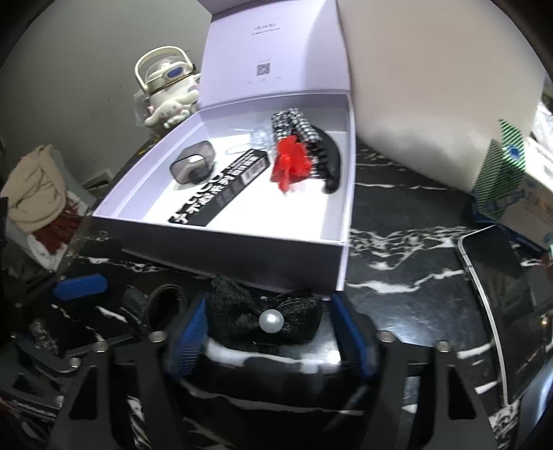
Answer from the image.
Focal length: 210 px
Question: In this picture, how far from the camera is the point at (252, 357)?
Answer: approx. 11.3 cm

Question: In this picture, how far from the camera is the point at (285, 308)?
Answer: approx. 10.5 cm

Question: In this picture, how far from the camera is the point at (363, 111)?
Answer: approx. 20.0 cm

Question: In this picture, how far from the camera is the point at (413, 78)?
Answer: approx. 12.2 cm

